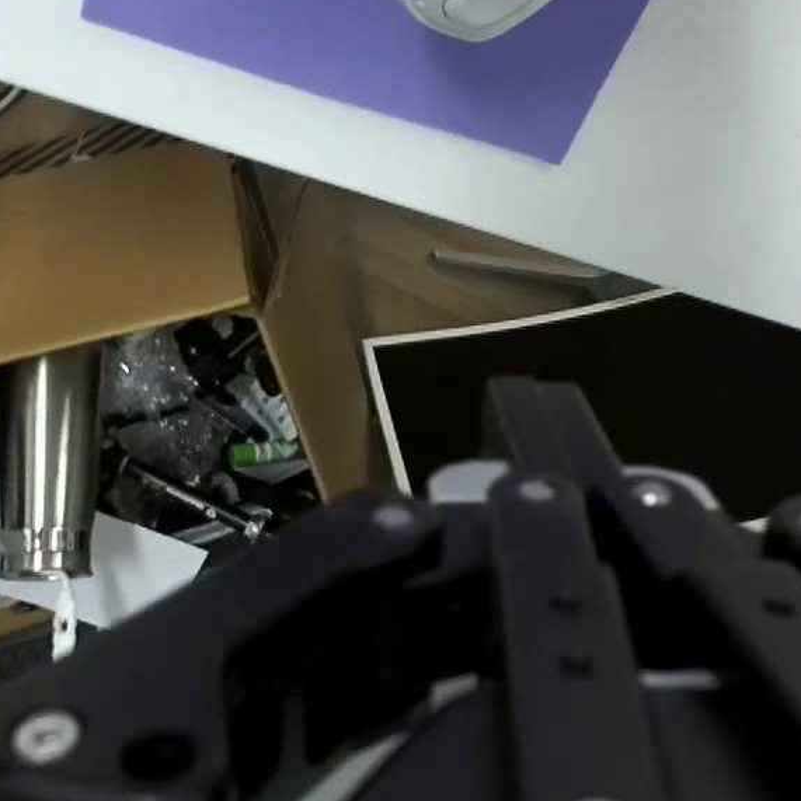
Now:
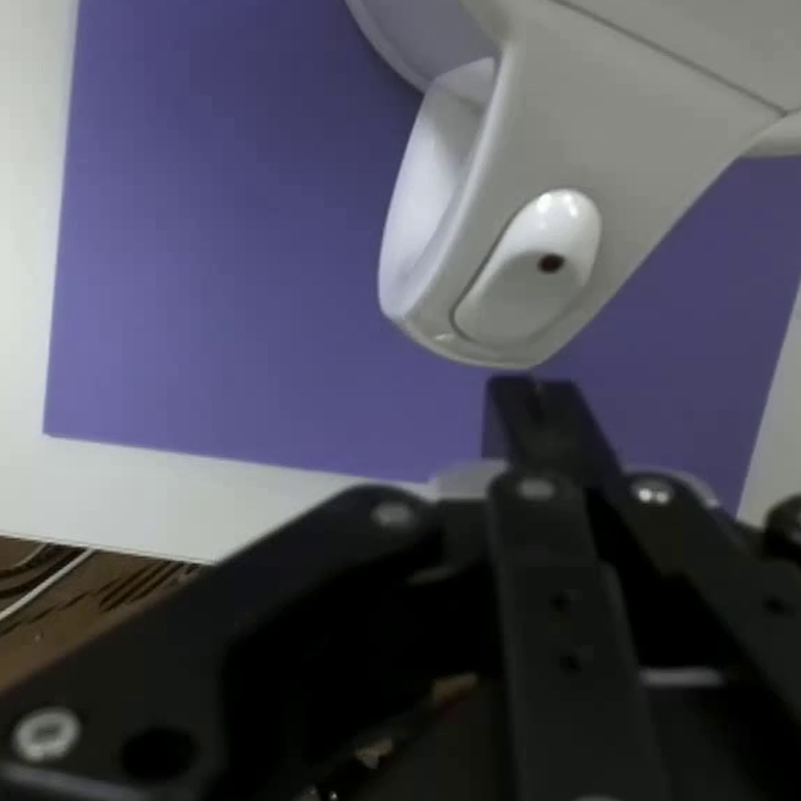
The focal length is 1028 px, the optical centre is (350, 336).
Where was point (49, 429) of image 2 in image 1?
[87, 15]
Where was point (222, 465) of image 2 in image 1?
[210, 66]
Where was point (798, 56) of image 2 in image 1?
out of view
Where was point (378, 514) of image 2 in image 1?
on the gripper
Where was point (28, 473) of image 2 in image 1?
[61, 47]
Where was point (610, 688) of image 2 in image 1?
on the gripper
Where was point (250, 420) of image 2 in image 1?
[237, 36]
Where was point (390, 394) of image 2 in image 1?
[343, 35]
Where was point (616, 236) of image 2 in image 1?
out of view
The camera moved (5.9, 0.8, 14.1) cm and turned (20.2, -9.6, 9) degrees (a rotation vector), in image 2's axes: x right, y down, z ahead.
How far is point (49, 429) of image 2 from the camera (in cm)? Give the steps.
Match in image 1: (87, 15)
Lens distortion: small
Corrected for the turn = (87, 15) rotated by (-20.2, 9.6, -9) degrees = (256, 419)
Disparity in x = 256 - 49 = 207 px
Pixels from centre = 256 - 350 = -94 px
Depth = (focal length · move right - pixels from centre · move ahead) / disparity = (1028 · 5.9 - (-94) · 14.1) / 207 = (6065.2 - (-1325.4)) / 207 = 7390.6 / 207 = 35.7 cm
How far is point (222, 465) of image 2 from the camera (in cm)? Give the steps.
Match in image 1: (210, 66)
Lens distortion: small
Corrected for the turn = (210, 66) rotated by (-20.2, 9.6, -9) degrees = (375, 446)
Disparity in x = 375 - 222 = 153 px
Pixels from centre = 375 - 350 = 25 px
Depth = (focal length · move right - pixels from centre · move ahead) / disparity = (1028 · 5.9 - 25 · 14.1) / 153 = (6065.2 - 352.5) / 153 = 5712.7 / 153 = 37.3 cm
